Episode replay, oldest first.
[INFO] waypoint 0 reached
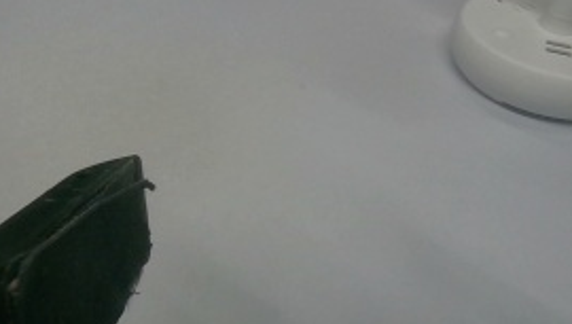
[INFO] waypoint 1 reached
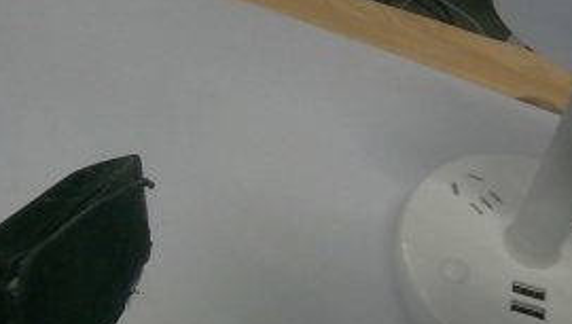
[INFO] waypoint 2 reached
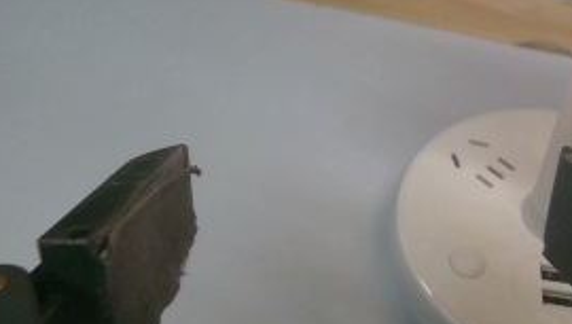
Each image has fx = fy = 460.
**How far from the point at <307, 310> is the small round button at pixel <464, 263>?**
Taking depth into account, the small round button at pixel <464, 263> and the point at <307, 310> are 0.065 m apart.

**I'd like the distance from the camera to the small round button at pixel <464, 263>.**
From the lens, the small round button at pixel <464, 263> is about 0.155 m away.

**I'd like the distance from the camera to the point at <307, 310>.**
From the look of it, the point at <307, 310> is 0.185 m from the camera.

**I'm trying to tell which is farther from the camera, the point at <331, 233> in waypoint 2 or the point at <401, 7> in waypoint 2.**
Between the point at <331, 233> in waypoint 2 and the point at <401, 7> in waypoint 2, the more distant from the lens is the point at <401, 7> in waypoint 2.

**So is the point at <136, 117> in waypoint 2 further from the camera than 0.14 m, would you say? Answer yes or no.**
yes

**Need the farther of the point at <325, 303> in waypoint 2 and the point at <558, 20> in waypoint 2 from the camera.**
Seen from the camera, of the point at <325, 303> in waypoint 2 and the point at <558, 20> in waypoint 2 the further one is the point at <558, 20> in waypoint 2.

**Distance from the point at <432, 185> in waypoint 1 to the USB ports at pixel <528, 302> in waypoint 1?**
The Euclidean distance from the USB ports at pixel <528, 302> in waypoint 1 to the point at <432, 185> in waypoint 1 measures 0.067 m.

